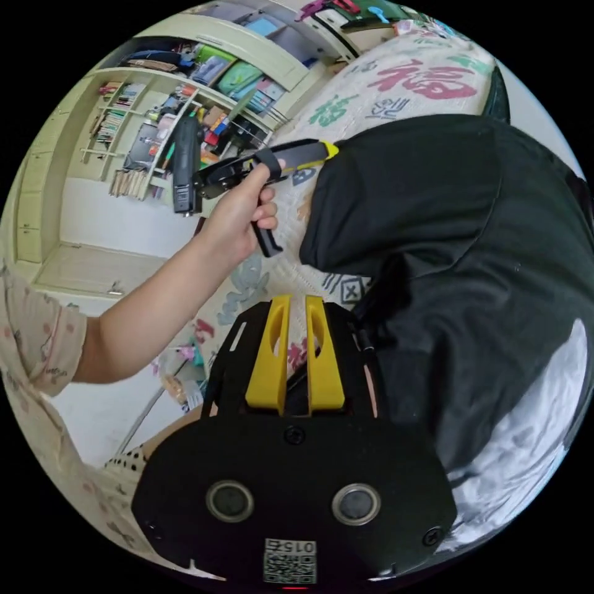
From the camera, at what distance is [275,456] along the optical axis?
38 mm

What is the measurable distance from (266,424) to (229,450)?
14 mm

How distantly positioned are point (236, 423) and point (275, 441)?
1.4 centimetres

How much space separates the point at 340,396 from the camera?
60 mm

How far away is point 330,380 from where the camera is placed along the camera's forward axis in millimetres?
66

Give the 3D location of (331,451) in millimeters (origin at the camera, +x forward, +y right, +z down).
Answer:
(40, 10, 43)

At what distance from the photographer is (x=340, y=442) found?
4.2 cm

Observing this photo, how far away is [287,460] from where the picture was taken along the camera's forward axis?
38 mm

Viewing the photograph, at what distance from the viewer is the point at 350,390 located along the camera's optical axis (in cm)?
6.3

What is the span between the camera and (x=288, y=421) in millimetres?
48

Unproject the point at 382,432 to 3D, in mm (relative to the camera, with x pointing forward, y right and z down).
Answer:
(43, 27, 41)

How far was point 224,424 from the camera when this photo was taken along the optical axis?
4.6 centimetres

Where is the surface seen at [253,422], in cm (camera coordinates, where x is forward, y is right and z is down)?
(4.7, -1.4, 3.8)

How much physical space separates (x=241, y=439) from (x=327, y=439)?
0.026m
